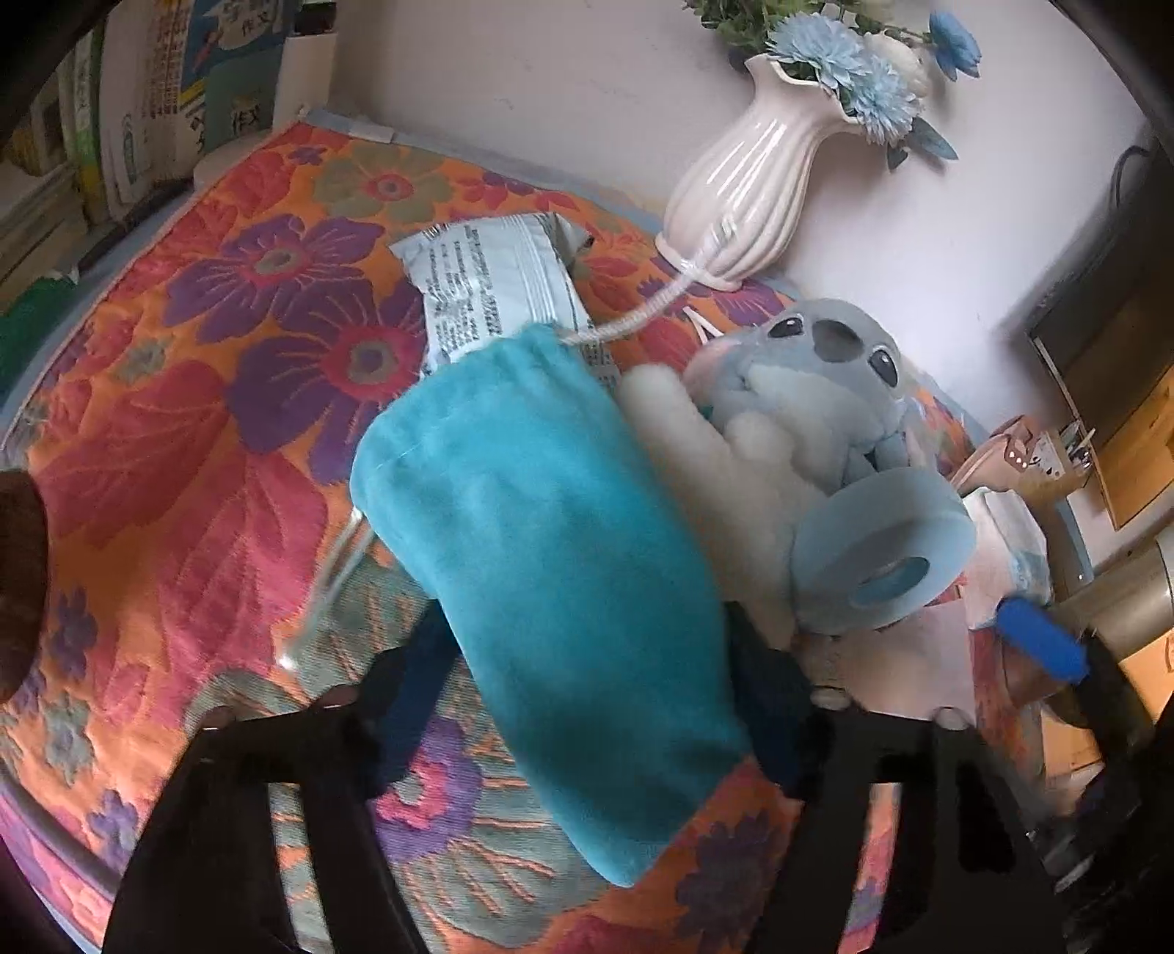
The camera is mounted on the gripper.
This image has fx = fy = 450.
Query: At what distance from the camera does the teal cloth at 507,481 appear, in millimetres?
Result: 100 mm
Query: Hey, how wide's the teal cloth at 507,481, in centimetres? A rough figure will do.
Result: 6 cm
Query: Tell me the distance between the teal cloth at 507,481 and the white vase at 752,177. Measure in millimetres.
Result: 255 mm
